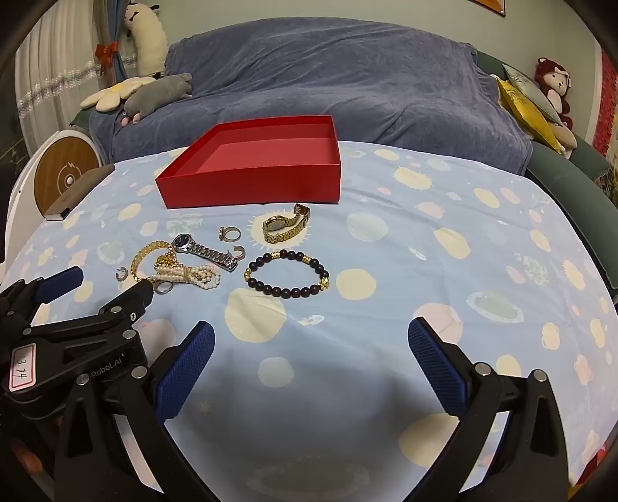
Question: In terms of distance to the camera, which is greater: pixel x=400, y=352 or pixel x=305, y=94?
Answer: pixel x=305, y=94

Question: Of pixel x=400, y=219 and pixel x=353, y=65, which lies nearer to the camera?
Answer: pixel x=400, y=219

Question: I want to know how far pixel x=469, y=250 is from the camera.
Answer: 22.6 centimeters

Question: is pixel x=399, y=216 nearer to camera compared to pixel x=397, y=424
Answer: no

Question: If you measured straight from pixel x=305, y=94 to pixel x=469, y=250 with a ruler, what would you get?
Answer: 88.2 centimeters

